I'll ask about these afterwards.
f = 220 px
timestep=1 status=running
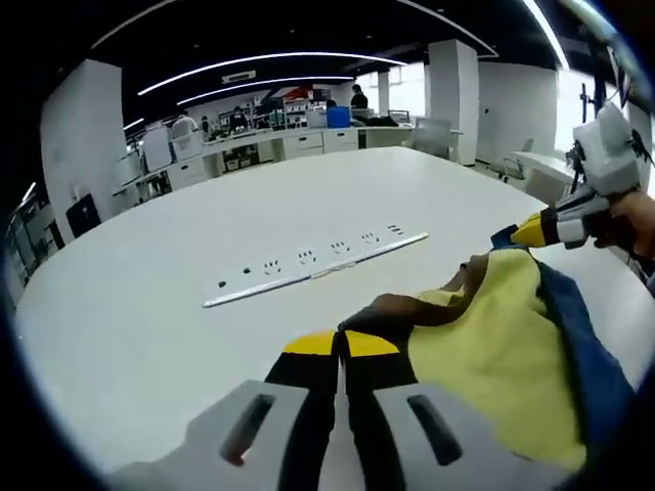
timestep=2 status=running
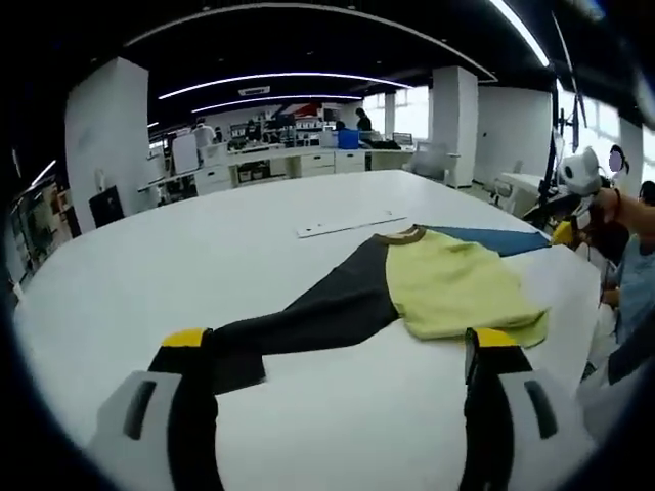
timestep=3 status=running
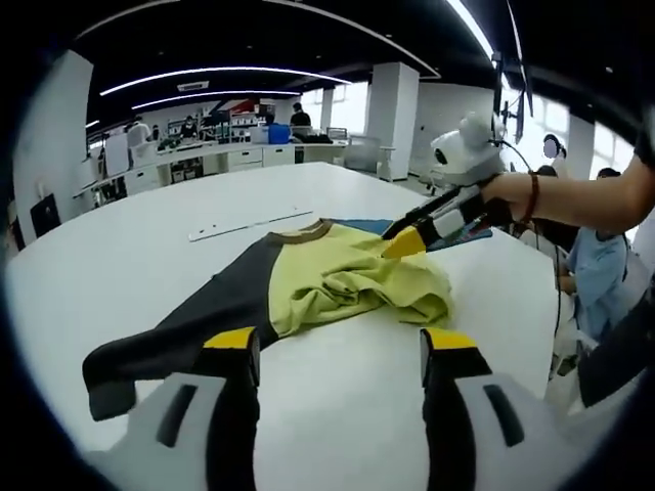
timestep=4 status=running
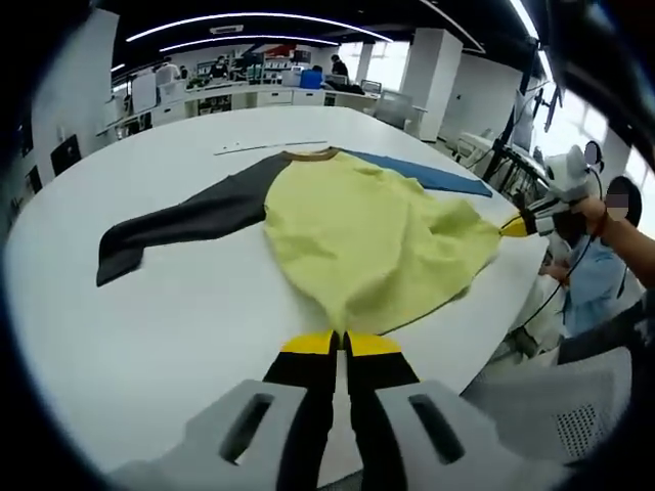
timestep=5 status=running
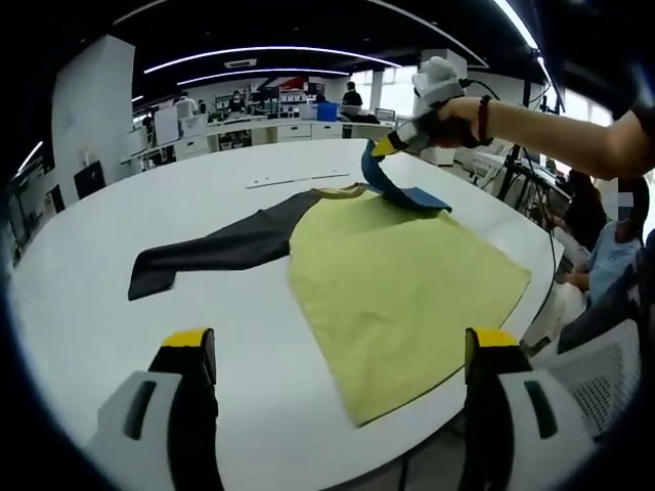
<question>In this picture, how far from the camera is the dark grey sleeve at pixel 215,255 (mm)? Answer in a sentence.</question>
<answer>The depth at the dark grey sleeve at pixel 215,255 is 283 mm.</answer>
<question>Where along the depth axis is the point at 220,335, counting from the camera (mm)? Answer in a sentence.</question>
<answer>Seen from the camera, the point at 220,335 lies at a depth of 190 mm.</answer>
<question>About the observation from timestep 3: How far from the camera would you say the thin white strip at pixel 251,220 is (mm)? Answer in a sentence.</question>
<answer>From where the picture was taken, the thin white strip at pixel 251,220 is about 450 mm away.</answer>
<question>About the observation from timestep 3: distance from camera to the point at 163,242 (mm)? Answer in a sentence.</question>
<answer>In camera coordinates, the point at 163,242 has a depth of 337 mm.</answer>
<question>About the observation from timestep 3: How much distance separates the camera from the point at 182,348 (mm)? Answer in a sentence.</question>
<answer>The depth of the point at 182,348 is 163 mm.</answer>
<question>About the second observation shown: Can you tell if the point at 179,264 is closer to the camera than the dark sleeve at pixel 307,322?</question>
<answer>No.</answer>
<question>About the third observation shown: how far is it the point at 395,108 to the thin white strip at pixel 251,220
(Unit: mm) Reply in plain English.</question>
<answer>Straight-line distance, the point at 395,108 to the thin white strip at pixel 251,220: 4432 mm.</answer>
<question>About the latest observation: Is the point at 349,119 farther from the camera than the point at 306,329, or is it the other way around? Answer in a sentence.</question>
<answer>Of the pair the point at 349,119 and the point at 306,329, the one farther out is the point at 349,119.</answer>
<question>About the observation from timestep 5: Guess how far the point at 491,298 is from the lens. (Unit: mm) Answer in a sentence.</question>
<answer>The point at 491,298 lies at roughly 244 mm from the camera.</answer>
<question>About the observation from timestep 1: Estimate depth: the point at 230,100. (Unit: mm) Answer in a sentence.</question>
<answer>In camera coordinates, the point at 230,100 has a depth of 4809 mm.</answer>
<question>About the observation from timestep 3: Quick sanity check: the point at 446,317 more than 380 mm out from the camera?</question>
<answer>No.</answer>
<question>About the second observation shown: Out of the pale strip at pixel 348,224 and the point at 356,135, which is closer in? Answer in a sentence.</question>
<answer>Of the pale strip at pixel 348,224 and the point at 356,135, the one in front from the camera's view is the pale strip at pixel 348,224.</answer>
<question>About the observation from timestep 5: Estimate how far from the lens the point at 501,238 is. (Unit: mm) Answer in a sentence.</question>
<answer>The camera sees the point at 501,238 at a depth of 378 mm.</answer>
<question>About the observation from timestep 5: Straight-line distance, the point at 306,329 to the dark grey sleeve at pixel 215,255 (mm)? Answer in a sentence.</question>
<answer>The Euclidean distance from the point at 306,329 to the dark grey sleeve at pixel 215,255 measures 180 mm.</answer>
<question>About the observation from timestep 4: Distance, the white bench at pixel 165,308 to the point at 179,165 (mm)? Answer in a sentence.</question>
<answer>The vector from the white bench at pixel 165,308 to the point at 179,165 has a length of 357 mm.</answer>
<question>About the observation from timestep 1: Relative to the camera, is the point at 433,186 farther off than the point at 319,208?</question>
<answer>Yes.</answer>
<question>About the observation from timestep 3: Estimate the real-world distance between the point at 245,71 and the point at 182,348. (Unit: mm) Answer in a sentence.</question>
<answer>Measured in 3D, the distance from the point at 245,71 to the point at 182,348 is 6447 mm.</answer>
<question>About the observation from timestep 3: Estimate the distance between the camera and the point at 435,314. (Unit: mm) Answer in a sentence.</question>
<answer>The z-distance from the camera to the point at 435,314 is 237 mm.</answer>
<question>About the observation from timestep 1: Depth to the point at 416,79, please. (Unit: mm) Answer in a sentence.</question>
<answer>The distance from the camera to the point at 416,79 comes out to 4232 mm.</answer>
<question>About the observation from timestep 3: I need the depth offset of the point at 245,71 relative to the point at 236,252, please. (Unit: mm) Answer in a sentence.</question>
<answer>From the camera, the point at 245,71 is more distant than the point at 236,252 by 3706 mm.</answer>
